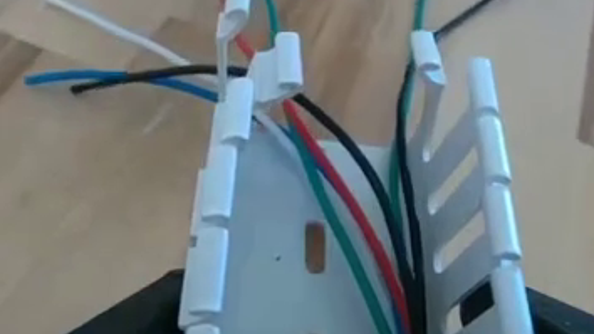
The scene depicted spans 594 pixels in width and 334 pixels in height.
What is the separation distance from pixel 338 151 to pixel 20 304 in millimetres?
95

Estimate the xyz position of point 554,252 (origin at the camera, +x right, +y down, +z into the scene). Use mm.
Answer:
(77, 26, 161)

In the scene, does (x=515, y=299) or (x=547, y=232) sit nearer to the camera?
(x=515, y=299)

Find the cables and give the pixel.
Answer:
(333, 185)

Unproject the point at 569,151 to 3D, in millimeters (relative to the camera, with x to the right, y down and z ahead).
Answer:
(92, -5, 186)

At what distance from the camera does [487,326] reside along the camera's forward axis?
3.41 inches

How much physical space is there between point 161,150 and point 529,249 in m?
0.112

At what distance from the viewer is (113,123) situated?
16.2cm

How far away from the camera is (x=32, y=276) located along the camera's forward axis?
0.132 metres

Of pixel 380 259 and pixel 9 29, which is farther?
pixel 9 29

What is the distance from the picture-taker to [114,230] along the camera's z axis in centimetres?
14.3

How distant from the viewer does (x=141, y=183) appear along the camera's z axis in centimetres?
15.2

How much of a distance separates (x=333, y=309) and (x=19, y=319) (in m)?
0.076

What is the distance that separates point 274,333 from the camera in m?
0.130

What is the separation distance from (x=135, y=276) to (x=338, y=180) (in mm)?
61

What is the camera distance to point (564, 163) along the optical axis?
0.598 ft

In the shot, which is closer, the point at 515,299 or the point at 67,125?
the point at 515,299

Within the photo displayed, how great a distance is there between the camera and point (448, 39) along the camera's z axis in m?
0.209
